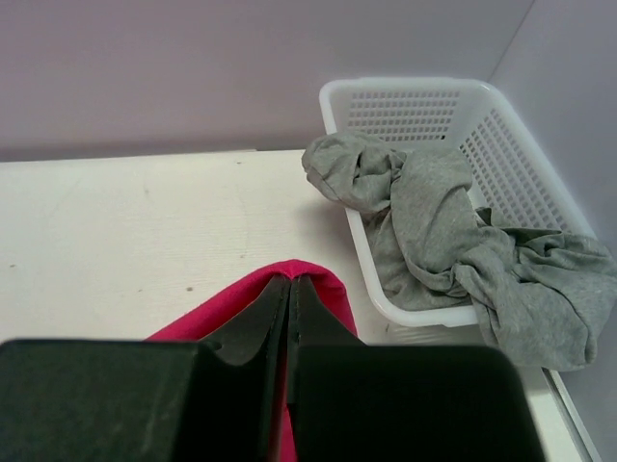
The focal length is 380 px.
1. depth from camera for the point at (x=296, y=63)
approximately 48.0 centimeters
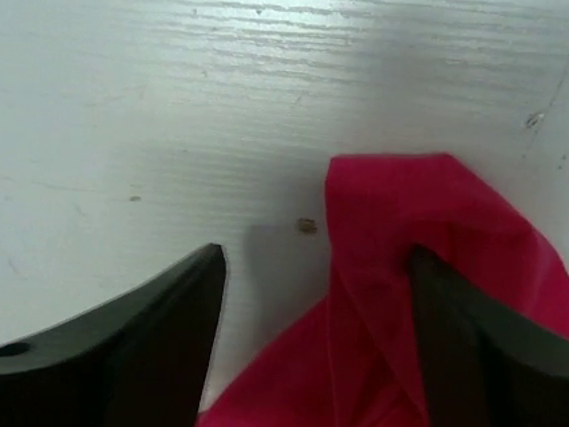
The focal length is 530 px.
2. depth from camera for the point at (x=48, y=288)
approximately 18.8 centimeters
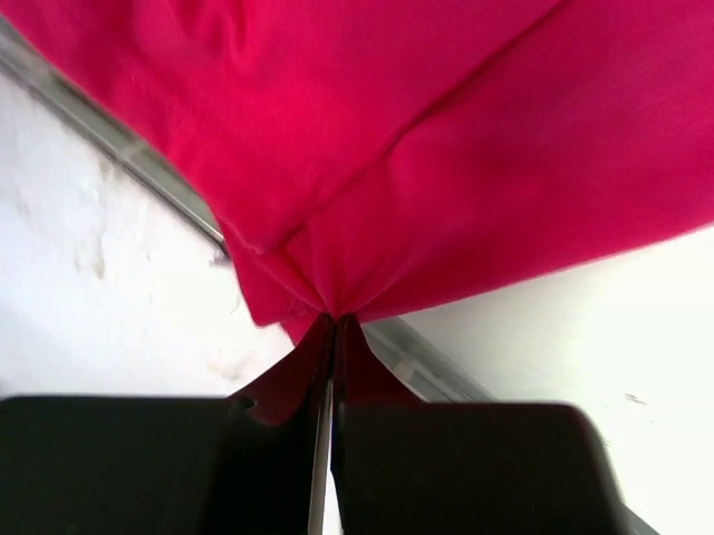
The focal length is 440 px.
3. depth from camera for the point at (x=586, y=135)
approximately 11.5 centimeters
